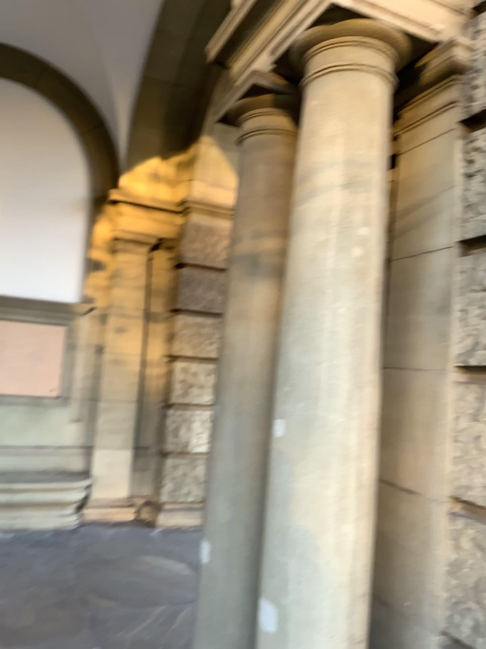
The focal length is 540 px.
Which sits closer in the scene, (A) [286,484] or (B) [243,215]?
(A) [286,484]

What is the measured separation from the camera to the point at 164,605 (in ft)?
12.3

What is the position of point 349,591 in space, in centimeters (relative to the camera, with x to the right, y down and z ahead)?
(38, 96, 192)

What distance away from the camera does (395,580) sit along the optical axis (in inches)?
91.2

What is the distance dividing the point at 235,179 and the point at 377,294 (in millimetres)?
1125

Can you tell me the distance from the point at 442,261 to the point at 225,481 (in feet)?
4.58

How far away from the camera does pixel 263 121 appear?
9.07 ft

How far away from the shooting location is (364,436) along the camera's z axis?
6.49 ft

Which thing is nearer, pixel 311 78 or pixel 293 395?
pixel 293 395

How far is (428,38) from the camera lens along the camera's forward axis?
2154mm

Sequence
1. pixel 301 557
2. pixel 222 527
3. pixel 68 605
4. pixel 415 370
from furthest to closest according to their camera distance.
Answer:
pixel 68 605 > pixel 222 527 > pixel 415 370 > pixel 301 557

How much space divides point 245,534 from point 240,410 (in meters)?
0.57

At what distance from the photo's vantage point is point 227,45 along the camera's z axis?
120 inches

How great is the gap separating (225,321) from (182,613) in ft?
7.17

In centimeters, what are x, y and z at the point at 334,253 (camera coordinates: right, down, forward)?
(34, -24, 203)

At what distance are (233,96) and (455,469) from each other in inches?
83.8

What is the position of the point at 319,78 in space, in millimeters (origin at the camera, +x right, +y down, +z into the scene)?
(307, -954, 2178)

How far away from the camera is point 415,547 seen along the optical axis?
223 cm

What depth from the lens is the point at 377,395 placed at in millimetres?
2068

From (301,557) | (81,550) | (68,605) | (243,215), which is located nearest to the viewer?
(301,557)

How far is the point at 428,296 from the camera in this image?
2330mm

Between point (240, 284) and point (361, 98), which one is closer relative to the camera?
point (361, 98)

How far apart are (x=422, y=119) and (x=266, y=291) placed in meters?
1.06
